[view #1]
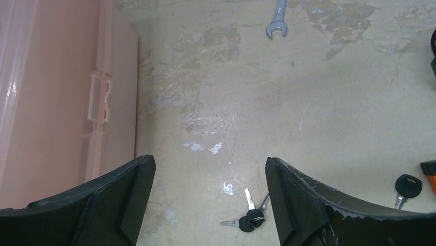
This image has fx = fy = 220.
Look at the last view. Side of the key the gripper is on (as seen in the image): left
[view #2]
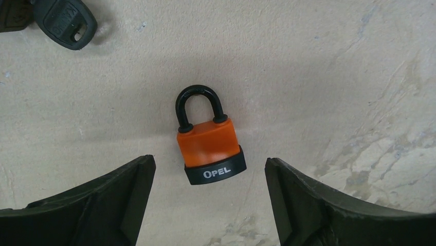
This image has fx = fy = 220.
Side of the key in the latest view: left.
